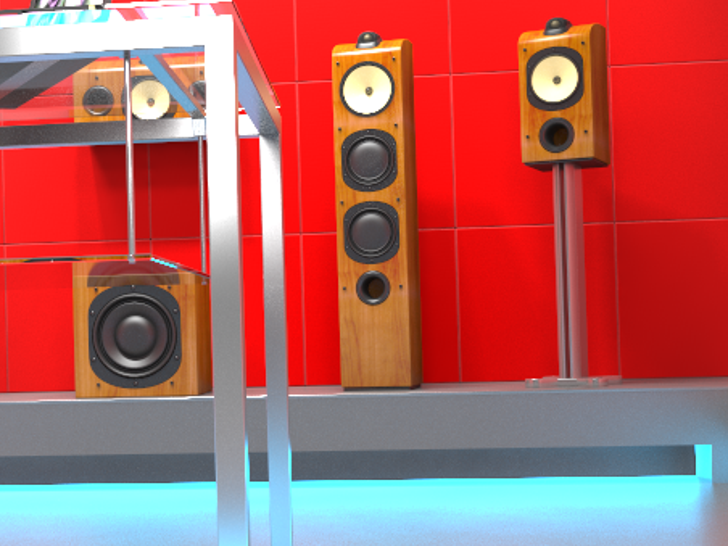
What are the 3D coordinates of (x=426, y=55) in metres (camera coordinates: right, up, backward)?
(0.20, 0.71, -4.72)

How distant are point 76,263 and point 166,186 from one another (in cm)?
354

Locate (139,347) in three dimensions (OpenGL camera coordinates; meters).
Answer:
(-0.65, -0.21, -4.07)

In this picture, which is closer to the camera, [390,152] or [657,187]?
[390,152]

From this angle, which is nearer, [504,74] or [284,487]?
[284,487]

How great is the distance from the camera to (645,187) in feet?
15.4

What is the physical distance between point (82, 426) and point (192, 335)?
1.37 ft

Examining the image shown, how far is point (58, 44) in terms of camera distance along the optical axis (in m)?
1.18

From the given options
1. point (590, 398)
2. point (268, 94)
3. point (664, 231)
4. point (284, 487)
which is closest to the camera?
point (268, 94)

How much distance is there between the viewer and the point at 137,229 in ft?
15.4

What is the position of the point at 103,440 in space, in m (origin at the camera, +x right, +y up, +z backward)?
(-0.72, -0.46, -3.89)

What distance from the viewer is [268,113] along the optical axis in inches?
61.0

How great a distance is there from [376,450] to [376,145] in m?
0.90

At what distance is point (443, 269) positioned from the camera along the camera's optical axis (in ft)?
15.4

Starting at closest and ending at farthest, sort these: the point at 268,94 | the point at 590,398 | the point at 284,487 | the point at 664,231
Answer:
the point at 268,94 < the point at 284,487 < the point at 590,398 < the point at 664,231

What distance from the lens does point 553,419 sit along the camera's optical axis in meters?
3.87

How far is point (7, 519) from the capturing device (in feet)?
10.7

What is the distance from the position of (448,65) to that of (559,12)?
389 mm

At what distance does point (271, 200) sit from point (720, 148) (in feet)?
10.6

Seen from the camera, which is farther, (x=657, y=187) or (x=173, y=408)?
(x=657, y=187)

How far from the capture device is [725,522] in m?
3.07

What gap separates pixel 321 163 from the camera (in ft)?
15.4

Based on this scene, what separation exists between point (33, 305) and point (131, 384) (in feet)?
2.61
